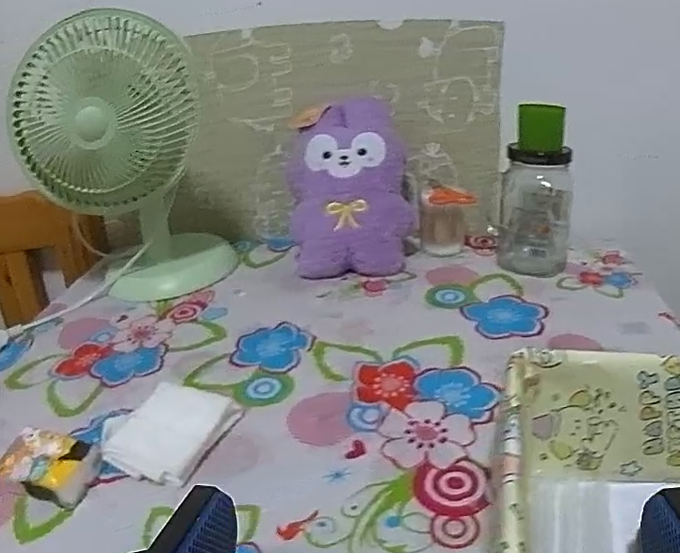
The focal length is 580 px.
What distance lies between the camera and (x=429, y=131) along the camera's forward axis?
0.73 metres

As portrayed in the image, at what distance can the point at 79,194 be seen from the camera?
56.9 centimetres

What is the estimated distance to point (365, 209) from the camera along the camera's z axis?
0.64m

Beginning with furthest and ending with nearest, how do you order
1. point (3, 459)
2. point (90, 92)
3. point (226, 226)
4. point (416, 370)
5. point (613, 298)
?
1. point (226, 226)
2. point (613, 298)
3. point (90, 92)
4. point (416, 370)
5. point (3, 459)

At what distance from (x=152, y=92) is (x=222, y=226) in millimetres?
300

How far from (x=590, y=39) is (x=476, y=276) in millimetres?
347

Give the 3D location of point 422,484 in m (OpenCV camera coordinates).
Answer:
(0.050, 0.130, 0.346)

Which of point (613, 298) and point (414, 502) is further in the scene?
point (613, 298)

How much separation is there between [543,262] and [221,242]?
398mm

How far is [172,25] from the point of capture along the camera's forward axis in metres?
0.71

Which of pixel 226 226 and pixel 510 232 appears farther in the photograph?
pixel 226 226

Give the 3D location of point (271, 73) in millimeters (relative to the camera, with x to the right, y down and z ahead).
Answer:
(-94, -262, 721)

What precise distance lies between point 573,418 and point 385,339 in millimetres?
242

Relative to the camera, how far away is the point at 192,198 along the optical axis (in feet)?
2.62

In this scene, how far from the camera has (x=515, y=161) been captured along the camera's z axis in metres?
0.59

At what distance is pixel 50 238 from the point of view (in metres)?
0.80

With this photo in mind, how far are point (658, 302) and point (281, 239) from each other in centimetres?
48.8

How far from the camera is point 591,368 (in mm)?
282

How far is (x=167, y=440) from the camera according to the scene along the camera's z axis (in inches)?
14.82

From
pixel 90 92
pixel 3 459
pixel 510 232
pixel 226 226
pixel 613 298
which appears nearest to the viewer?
pixel 3 459

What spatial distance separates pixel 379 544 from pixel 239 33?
0.63 metres

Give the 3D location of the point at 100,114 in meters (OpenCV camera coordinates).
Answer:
(-0.238, -0.161, 0.522)
